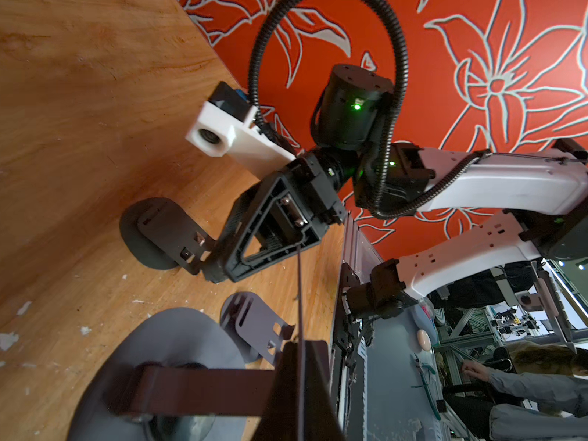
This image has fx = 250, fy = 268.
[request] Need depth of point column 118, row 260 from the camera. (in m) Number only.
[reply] 0.252
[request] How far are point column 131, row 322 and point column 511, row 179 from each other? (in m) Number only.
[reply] 0.435
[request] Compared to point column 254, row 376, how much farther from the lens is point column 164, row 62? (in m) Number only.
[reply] 0.313
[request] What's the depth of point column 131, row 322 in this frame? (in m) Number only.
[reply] 0.241
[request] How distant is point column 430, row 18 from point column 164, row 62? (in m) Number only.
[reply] 0.526
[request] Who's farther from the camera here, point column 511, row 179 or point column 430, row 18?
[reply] point column 430, row 18
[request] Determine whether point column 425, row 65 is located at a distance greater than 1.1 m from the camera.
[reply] No.
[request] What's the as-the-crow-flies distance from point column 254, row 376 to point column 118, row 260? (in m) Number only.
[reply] 0.220
